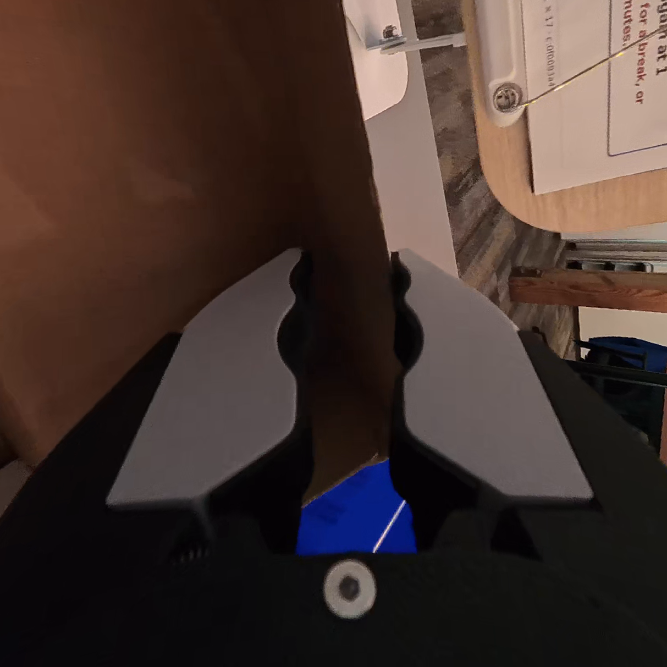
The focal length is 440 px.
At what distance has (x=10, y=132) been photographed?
0.108 metres

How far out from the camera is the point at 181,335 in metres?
0.097

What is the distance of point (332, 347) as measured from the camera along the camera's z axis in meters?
0.166

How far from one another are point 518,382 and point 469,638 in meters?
0.045

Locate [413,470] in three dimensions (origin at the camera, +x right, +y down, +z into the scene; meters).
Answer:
(0.013, 0.021, 0.074)

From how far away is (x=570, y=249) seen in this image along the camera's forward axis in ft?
14.248

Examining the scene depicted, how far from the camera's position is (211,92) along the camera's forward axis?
0.125 m

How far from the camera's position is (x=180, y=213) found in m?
0.133

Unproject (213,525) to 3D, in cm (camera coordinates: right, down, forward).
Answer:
(-1.7, 2.6, 6.7)

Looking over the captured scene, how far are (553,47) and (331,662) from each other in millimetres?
207

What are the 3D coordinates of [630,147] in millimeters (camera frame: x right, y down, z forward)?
(133, -84, 181)

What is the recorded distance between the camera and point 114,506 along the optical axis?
0.068 m

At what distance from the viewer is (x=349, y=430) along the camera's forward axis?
0.502 ft

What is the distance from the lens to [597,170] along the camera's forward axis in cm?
18.9
